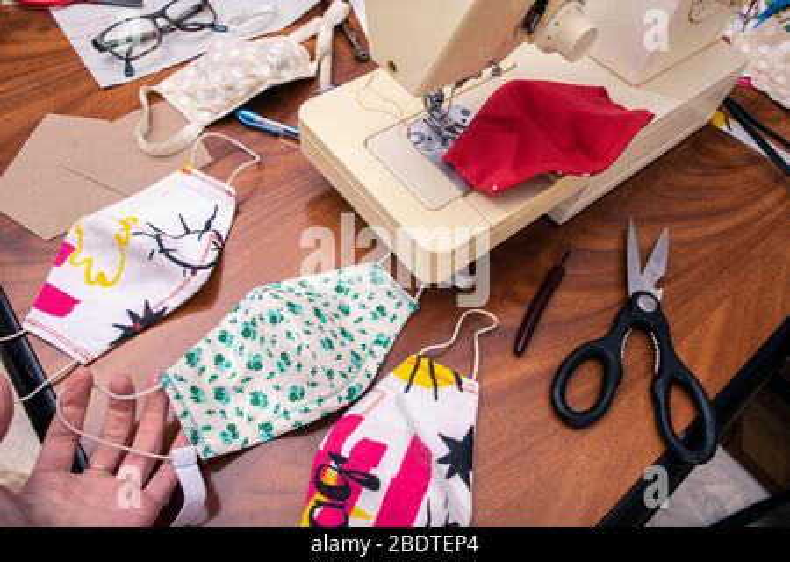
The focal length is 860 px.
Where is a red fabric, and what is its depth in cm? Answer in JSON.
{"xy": [543, 134], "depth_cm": 74.0}
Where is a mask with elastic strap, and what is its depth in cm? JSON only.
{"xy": [276, 366], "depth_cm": 68.7}
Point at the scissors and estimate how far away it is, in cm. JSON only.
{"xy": [664, 359], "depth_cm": 72.5}
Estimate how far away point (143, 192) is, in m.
0.777
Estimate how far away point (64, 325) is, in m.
0.703
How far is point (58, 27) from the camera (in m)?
0.917
